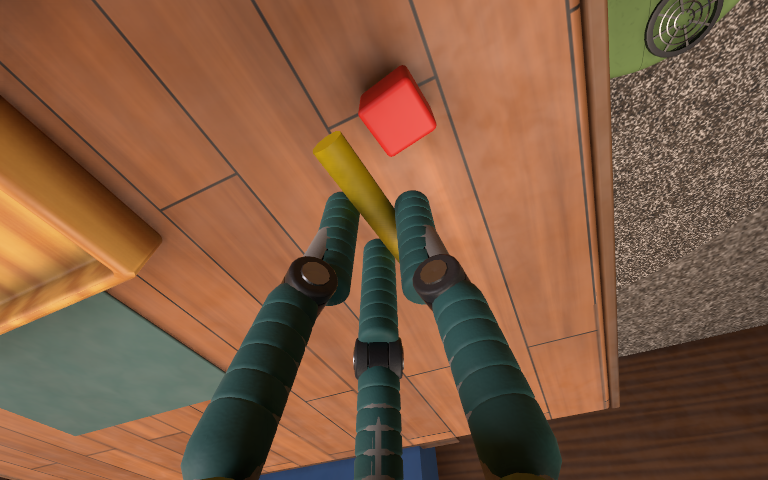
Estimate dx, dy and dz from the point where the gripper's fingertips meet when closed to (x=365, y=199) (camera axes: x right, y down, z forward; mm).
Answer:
(-4, -14, -11)

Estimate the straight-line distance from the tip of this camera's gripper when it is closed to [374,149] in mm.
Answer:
160

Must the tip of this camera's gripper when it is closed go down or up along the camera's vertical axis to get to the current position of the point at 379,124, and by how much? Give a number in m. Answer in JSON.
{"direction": "up", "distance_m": 0.075}

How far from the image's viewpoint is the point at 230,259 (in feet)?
1.139

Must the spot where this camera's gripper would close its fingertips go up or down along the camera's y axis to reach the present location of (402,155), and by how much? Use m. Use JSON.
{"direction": "up", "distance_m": 0.069}

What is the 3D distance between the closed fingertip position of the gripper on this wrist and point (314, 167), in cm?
17.3

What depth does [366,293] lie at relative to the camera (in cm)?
12.3

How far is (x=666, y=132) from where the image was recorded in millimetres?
1065

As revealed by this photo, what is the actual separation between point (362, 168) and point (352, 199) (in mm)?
12

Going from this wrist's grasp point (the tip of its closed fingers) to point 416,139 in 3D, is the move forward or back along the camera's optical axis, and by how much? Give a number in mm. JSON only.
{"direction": "forward", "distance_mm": 96}

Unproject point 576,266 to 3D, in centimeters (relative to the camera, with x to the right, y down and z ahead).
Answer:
(20.8, 2.9, 35.9)

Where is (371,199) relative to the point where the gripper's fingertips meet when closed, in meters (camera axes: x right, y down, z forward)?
(-0.002, -0.014, -0.010)

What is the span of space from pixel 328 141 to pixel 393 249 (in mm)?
49

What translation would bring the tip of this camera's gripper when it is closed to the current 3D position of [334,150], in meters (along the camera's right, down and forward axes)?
(-0.014, -0.028, -0.022)

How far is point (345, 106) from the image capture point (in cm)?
25.0

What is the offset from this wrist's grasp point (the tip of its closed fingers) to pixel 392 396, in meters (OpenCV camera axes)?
(0.005, 0.049, -0.027)

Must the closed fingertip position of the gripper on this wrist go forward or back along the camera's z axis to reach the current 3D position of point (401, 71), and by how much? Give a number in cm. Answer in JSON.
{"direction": "forward", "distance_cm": 8.7}

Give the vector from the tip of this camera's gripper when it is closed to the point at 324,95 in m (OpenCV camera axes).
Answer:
(-0.042, -0.106, 0.115)

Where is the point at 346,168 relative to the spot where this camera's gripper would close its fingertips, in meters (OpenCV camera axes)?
(-0.010, -0.023, -0.018)
